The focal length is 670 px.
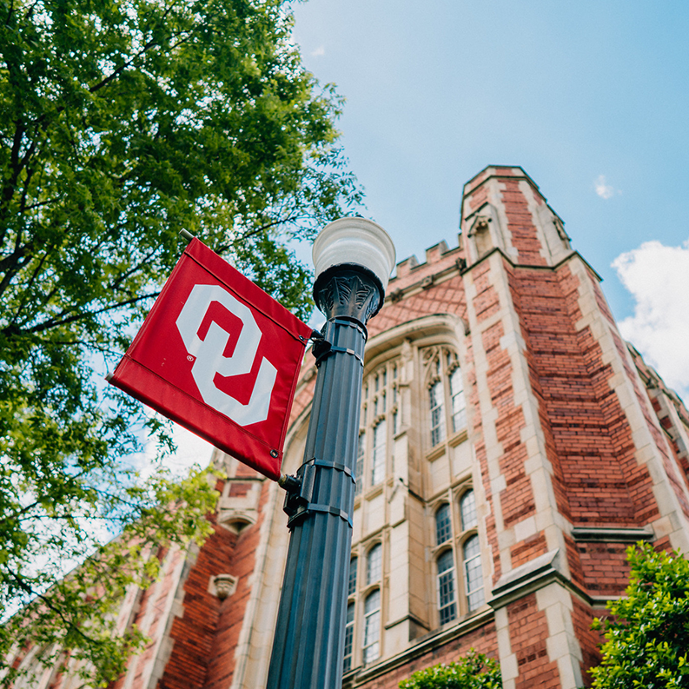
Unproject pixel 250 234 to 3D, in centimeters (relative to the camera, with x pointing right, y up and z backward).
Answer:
(-119, 140, -847)

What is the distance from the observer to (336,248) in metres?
3.87

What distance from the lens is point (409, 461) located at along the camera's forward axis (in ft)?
41.7

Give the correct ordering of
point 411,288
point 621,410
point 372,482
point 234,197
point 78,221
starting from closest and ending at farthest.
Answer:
1. point 78,221
2. point 234,197
3. point 621,410
4. point 372,482
5. point 411,288

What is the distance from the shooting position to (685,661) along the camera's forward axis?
4.95 meters

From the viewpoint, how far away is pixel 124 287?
8.02 metres

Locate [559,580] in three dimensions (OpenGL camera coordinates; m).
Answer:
(2.28, -2.50, -7.08)

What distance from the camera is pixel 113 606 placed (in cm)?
1491

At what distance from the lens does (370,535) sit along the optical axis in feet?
40.4

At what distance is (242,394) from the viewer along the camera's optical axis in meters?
3.10

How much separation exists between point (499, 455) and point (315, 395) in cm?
664

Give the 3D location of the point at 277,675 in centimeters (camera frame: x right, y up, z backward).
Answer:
(-24, -117, -236)

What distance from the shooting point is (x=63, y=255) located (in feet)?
20.9

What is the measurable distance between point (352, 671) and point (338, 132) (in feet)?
26.0

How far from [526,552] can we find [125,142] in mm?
6459

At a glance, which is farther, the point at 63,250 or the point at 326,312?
the point at 63,250

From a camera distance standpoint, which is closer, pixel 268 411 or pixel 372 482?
pixel 268 411

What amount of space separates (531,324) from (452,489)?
3191mm

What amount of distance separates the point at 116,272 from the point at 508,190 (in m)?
11.0

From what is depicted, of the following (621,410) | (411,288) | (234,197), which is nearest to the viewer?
(234,197)

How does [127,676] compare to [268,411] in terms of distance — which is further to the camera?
[127,676]

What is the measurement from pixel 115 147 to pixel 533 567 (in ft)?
20.8

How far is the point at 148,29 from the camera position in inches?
281
